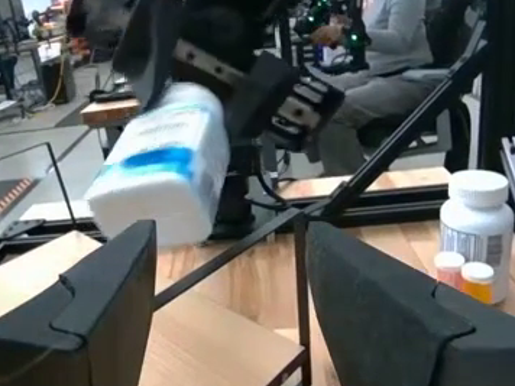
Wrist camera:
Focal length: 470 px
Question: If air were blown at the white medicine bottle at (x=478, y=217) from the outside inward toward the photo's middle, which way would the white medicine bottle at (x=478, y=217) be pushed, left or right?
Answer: left

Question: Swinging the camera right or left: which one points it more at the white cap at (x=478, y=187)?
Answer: right

